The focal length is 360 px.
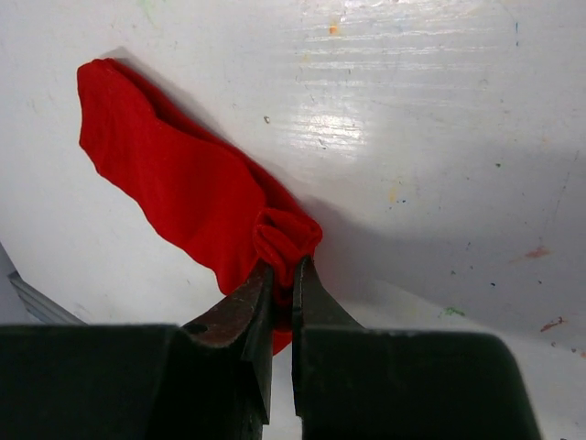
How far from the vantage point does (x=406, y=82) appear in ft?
0.349

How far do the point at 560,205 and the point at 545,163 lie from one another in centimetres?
1.3

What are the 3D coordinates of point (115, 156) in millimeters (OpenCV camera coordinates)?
(-103, -34, 199)

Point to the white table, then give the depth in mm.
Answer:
(430,110), 107 mm

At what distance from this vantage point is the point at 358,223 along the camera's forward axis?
0.460 ft

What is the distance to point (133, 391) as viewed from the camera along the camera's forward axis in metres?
0.031

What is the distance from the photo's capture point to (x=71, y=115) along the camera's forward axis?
225 mm

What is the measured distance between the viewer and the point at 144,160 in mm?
175

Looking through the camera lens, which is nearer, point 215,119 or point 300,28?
point 300,28

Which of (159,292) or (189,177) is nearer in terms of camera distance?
(189,177)

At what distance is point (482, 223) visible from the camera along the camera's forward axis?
114 mm

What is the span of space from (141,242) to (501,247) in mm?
224

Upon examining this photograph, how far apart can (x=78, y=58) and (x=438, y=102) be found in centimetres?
19.0

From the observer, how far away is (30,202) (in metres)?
0.346

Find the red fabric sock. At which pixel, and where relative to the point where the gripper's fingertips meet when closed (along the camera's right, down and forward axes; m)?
(183,192), offset (-0.051, -0.031, 0.024)

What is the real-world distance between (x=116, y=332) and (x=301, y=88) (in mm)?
110

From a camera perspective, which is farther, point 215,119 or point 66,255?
point 66,255

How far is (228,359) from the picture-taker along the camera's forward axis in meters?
0.045

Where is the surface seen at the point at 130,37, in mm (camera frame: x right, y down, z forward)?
(-77, -82, 162)
